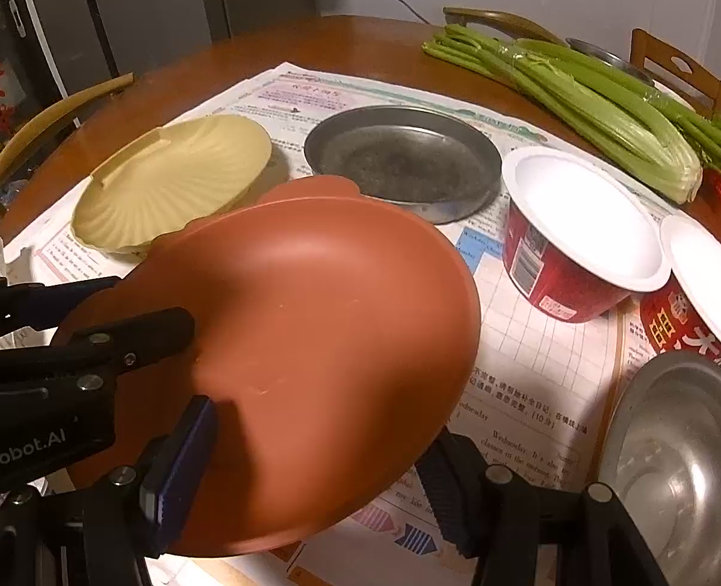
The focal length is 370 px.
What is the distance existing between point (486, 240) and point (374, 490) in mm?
173

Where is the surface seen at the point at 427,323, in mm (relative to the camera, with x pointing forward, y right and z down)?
(126, 23, 10)

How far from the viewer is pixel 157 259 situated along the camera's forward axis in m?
0.144

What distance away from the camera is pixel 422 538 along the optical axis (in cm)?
12.1

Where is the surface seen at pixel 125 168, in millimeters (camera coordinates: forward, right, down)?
(242, -186, -104)

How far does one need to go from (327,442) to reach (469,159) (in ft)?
0.780

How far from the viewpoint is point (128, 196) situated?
234 millimetres

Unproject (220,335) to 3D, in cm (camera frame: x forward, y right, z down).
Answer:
(14.2, -5.7, 1.7)

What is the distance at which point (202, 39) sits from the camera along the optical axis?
29.65 inches

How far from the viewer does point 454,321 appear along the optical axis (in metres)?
0.116

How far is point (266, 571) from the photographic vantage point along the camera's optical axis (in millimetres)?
110

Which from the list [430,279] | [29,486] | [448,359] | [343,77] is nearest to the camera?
[29,486]

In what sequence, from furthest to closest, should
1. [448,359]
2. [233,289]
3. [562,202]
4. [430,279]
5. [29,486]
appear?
[562,202]
[233,289]
[430,279]
[448,359]
[29,486]

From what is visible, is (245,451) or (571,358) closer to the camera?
(245,451)

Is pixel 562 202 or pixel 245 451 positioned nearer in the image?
pixel 245 451

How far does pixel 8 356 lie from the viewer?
0.208 ft

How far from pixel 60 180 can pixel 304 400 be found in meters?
0.349

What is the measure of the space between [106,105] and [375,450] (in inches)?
21.54

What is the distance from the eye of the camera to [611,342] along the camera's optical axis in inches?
6.89

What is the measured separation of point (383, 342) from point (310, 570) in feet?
0.309

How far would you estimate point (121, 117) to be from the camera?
0.344 metres

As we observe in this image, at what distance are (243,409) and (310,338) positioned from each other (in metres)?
0.037
